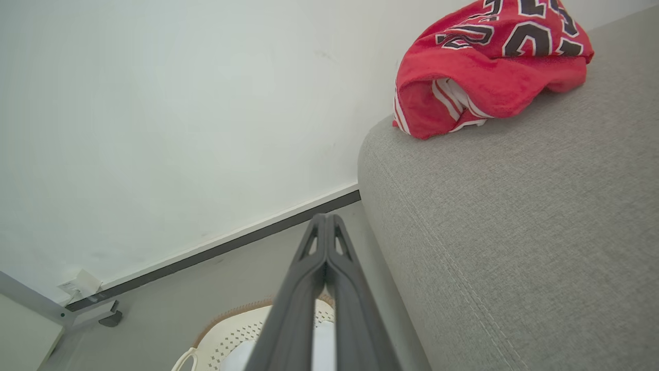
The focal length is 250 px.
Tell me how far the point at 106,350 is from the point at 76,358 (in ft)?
0.432

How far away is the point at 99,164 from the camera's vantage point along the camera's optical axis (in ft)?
2.052

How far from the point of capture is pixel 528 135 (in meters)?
0.229

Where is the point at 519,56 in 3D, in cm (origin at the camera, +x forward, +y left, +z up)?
(24.3, -19.1, 14.9)

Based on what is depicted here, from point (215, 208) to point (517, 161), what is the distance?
2.408 feet

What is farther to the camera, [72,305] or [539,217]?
[72,305]

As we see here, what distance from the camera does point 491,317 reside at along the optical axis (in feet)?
0.556

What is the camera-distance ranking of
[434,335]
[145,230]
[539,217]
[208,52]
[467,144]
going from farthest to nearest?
[145,230] > [208,52] > [467,144] > [434,335] > [539,217]

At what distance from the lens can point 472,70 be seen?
23.0cm

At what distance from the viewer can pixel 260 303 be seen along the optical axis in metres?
0.479

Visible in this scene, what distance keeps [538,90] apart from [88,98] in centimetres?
80.4

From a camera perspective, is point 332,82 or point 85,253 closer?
point 332,82

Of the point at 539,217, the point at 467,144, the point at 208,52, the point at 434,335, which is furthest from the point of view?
the point at 208,52

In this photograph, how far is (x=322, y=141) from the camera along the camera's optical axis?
0.672m

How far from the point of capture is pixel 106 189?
66.9cm

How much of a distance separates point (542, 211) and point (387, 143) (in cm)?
21.8

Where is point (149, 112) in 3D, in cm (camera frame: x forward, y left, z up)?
(57.3, 41.6, 21.6)

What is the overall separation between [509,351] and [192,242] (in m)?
0.866

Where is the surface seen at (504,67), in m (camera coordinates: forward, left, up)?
(0.233, -0.168, 0.132)

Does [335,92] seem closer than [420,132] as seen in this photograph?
No

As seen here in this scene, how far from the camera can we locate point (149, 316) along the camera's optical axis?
30.15 inches

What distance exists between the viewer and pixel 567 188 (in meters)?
0.178

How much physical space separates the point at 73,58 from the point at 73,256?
626 mm
